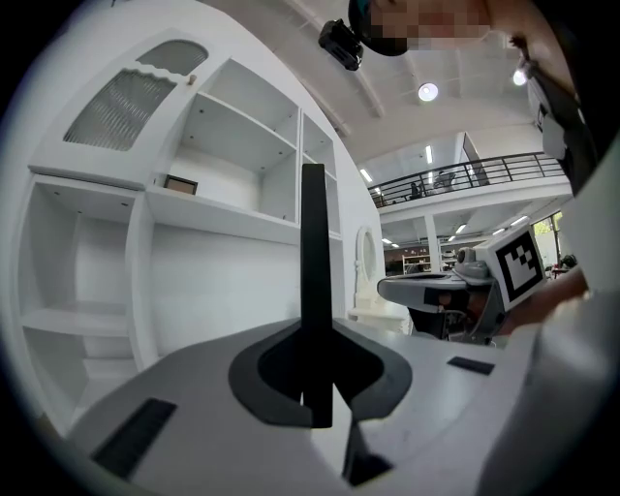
depth excess of the spot at 411,222 over the spot at 255,260: 3180 mm
farther from viewpoint the spot at 207,169 vs the spot at 372,283: the spot at 372,283
dist the spot at 411,222 to the spot at 207,169: 4732 mm
more remote of the spot at 331,115 and the spot at 383,323: the spot at 331,115
camera-to-spot at 338,293 distance: 665 mm
